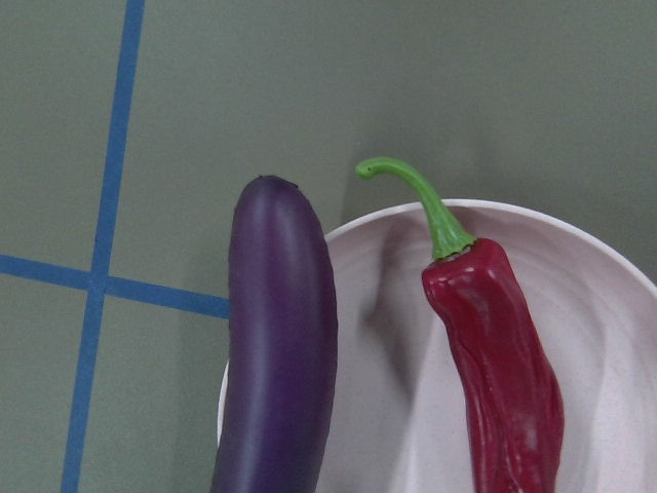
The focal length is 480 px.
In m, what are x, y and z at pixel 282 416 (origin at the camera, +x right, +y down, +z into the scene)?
(-0.014, 0.051, 0.145)

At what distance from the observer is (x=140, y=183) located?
24.7 cm

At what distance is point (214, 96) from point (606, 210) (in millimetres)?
192

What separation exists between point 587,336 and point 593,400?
1.12 inches

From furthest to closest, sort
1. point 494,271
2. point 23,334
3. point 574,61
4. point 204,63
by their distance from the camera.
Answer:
point 23,334, point 204,63, point 574,61, point 494,271

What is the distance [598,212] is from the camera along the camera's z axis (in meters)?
0.21

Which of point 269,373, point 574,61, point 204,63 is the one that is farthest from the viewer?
point 204,63

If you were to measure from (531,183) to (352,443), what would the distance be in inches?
5.73

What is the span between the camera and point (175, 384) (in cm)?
24.6

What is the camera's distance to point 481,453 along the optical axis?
189 millimetres

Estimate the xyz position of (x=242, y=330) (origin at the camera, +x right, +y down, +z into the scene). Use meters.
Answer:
(-0.027, 0.026, 0.153)

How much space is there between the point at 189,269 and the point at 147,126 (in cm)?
7.7

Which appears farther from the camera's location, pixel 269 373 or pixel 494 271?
pixel 494 271

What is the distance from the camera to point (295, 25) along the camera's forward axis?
0.23m

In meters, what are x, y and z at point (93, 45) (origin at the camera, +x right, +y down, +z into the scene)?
(-0.124, -0.107, 0.251)

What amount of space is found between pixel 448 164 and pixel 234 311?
122mm

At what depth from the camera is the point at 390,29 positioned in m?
0.22

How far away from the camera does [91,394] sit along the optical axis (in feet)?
0.83

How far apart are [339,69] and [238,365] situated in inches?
5.86

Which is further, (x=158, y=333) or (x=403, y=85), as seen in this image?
(x=158, y=333)

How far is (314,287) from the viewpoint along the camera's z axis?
154 mm

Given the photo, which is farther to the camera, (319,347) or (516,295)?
(516,295)

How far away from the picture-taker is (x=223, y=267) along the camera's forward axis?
0.24 m
